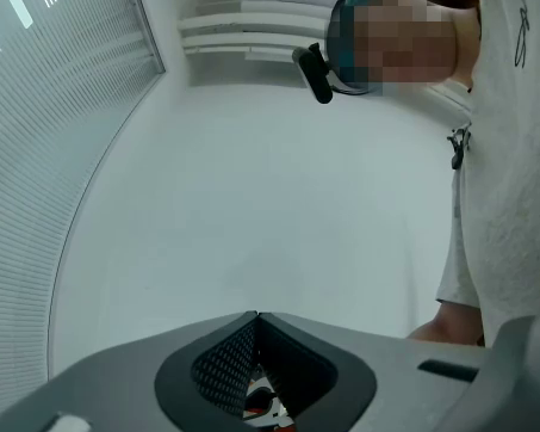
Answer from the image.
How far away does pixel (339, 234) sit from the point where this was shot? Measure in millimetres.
Approximately 873 mm.

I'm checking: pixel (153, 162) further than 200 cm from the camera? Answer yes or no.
No.

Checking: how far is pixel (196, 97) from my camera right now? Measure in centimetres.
Approximately 133 cm.

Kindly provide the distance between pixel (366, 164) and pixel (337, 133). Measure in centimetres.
Approximately 30 cm.

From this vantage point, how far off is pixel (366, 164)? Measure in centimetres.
Approximately 106 cm.

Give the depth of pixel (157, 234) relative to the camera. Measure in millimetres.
Approximately 855 mm.

